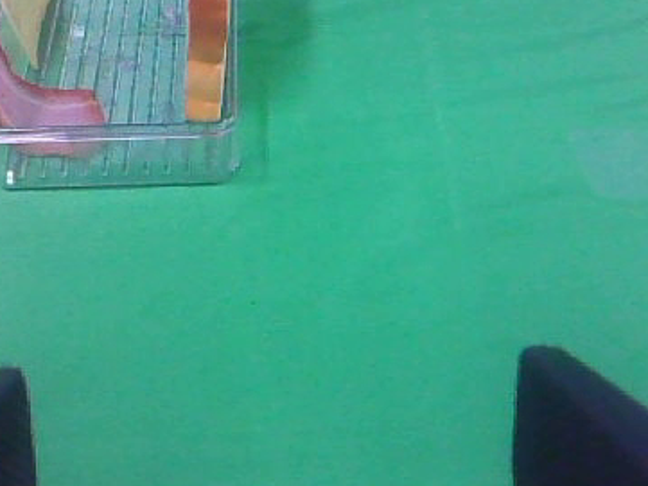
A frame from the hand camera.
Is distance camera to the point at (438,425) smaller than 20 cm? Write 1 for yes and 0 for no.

0

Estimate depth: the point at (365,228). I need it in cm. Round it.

45 cm.

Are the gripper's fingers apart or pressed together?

Apart

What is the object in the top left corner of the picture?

It is a clear, ridged plastic container with a few coloured items in it.

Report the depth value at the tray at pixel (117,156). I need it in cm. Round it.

45 cm.

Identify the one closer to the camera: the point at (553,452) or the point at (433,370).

The point at (553,452).

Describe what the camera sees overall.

A mostly empty green surface fills the view, with a clear ridged container partly visible in the upper left corner. The container holds a few items, including a pink one and an orange one. Two dark gripper fingers show at the bottom corners.

